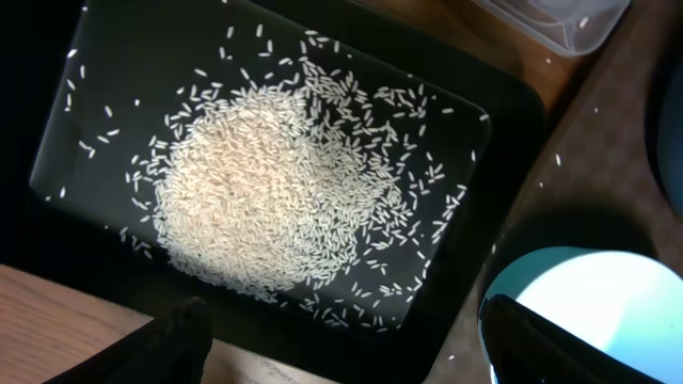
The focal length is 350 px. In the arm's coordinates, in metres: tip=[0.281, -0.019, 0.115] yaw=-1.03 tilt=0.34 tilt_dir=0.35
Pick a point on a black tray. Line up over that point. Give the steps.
Black tray: at (77, 256)
Where the gripper would land: (329, 222)
Error right in the image ≈ -0.147 m
Error up in the image ≈ -0.017 m
Image right, in the arm's axes = (cos(yaw), sin(yaw)) = (cos(-1.03), sin(-1.03)) = (0.515, -0.857)
Image up, in the arm's axes = (-sin(yaw), cos(yaw)) = (0.857, 0.515)
Move = error right * image right + error up * image up = -0.147 * (0.515, -0.857) + (-0.017) * (0.857, 0.515) = (-0.090, 0.117) m
New position = tip + move = (0.281, -0.019) + (-0.090, 0.117) = (0.191, 0.098) m
Distance to move = sqrt((-0.090)^2 + 0.117^2) = 0.148 m
Lined up already (within 0.02 m)? 0.148 >= 0.02, so no
